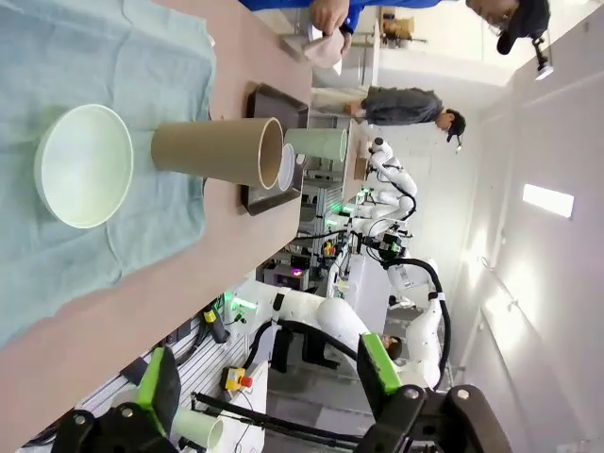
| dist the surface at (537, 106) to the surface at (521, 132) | 0.50 metres. |
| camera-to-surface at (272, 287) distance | 1.10 metres. |
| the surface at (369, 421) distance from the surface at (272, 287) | 3.37 metres. |
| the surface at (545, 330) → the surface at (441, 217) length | 3.07 metres. |
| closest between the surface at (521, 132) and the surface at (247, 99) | The surface at (247, 99). |
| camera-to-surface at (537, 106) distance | 2.75 metres. |
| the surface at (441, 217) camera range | 5.12 metres. |
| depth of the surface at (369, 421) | 3.59 metres. |
